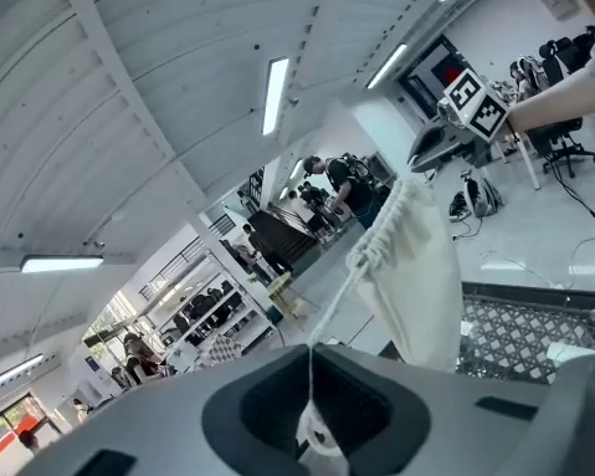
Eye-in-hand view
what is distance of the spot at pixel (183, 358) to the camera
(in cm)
164.5 centimeters
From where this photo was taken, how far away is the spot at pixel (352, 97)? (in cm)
354.8 centimeters
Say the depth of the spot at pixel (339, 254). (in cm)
424.7 centimeters
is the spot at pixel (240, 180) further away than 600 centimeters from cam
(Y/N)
N
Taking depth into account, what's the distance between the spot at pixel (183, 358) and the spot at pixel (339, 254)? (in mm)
3559 millimeters
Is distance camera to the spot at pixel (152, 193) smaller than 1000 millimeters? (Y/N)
N
